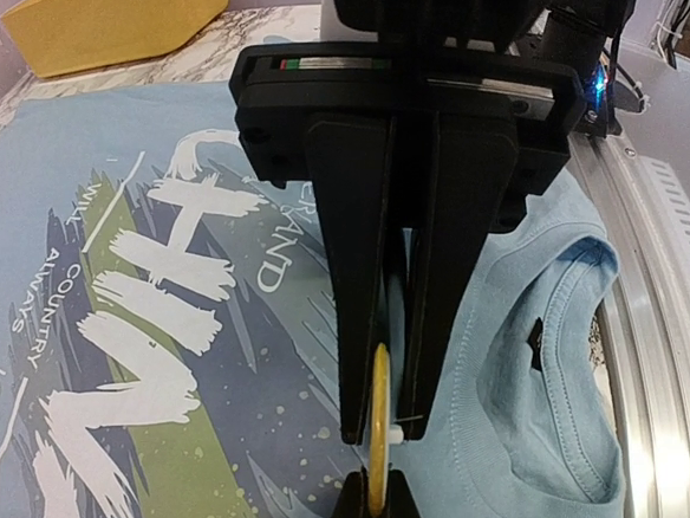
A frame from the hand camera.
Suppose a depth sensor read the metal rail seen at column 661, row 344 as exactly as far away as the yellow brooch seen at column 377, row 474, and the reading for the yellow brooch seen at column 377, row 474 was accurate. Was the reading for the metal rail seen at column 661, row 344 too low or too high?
Too low.
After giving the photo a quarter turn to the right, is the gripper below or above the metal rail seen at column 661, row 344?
Above.
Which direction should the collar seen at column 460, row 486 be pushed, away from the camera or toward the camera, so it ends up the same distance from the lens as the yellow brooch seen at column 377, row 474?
Toward the camera.
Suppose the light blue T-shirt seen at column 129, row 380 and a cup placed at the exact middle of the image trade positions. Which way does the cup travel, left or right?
Left.
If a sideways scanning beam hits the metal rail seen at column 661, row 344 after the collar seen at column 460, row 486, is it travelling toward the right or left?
Right.
